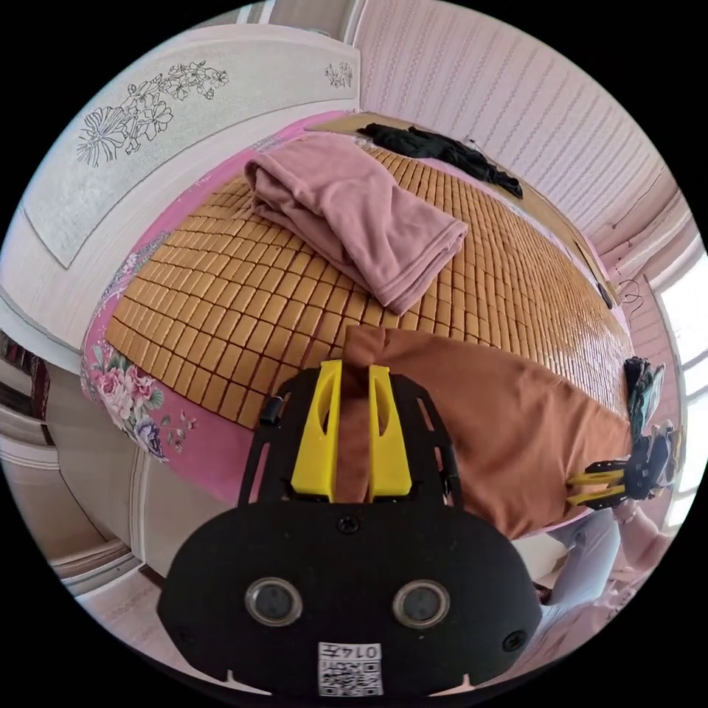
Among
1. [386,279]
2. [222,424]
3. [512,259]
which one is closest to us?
[222,424]

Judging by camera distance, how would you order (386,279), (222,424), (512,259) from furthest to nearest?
(512,259)
(386,279)
(222,424)

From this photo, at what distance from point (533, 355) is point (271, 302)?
46.4cm

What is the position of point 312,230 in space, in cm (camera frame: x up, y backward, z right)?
(20.0, -27.6, -6.8)

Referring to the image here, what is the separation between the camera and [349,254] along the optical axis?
0.267m

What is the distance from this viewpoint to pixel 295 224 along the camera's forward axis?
0.292m

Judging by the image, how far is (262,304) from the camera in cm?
25.9

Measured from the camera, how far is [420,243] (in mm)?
290

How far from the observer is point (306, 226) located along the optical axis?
0.907 feet

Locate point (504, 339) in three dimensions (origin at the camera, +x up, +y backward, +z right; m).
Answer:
(0.038, -0.309, 0.258)

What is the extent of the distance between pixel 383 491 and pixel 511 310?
43.9 centimetres

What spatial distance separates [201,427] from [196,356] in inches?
3.56

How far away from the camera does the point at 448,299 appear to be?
31.2 cm

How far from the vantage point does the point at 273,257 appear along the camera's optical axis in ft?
0.934

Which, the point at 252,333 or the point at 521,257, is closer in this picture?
the point at 252,333

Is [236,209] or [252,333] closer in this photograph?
[252,333]

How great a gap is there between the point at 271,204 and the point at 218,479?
0.422 metres

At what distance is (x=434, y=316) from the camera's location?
29.5 cm

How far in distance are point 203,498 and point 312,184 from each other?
0.479 m

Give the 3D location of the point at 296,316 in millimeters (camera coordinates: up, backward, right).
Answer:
(59, -263, -80)

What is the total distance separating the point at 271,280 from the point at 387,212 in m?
0.223

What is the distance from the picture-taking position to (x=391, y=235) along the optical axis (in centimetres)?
28.5
